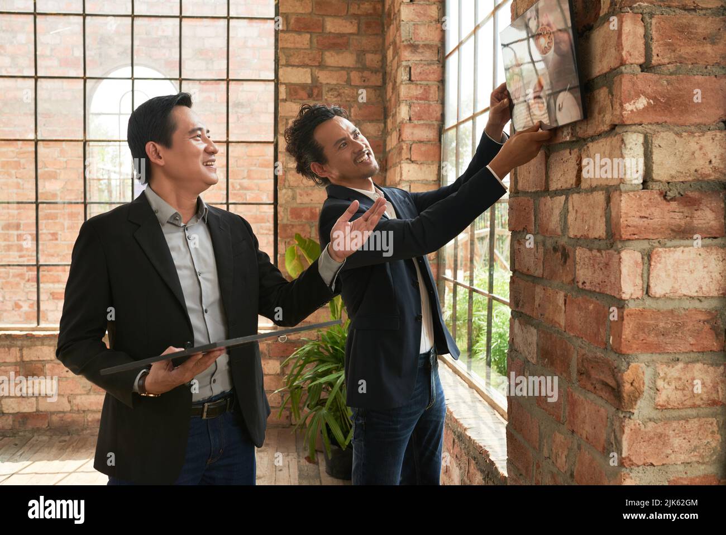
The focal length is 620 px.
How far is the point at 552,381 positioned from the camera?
1343 mm

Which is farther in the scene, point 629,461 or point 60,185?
point 60,185

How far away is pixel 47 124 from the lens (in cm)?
402

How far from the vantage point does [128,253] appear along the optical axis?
145 centimetres

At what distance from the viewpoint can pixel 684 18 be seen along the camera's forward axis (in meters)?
1.08

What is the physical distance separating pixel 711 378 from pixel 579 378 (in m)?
0.23

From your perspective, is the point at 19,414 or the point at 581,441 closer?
the point at 581,441

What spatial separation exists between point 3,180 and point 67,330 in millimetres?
3185

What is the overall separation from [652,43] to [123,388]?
4.14ft

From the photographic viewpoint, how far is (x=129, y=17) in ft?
13.2

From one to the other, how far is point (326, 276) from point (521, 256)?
48 cm

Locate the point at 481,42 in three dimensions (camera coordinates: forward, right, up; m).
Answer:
(2.70, 0.52, 0.98)

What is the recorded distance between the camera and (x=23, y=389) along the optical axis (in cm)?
395

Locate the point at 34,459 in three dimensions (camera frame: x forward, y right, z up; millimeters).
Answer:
(3533, -1876, -1097)

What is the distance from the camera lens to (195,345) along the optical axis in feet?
4.83

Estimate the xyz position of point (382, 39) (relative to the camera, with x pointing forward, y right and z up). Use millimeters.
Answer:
(3938, 123, 1446)

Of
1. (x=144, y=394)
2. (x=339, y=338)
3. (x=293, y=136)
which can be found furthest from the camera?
(x=339, y=338)

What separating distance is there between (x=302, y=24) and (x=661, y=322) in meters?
3.37

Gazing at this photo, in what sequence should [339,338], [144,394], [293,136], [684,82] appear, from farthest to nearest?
[339,338] > [293,136] > [144,394] > [684,82]

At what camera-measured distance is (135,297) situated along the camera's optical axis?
1.44 metres

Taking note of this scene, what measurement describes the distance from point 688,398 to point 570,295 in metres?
0.28

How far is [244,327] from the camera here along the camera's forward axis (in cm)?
156

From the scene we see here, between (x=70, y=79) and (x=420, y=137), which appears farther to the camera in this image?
(x=70, y=79)
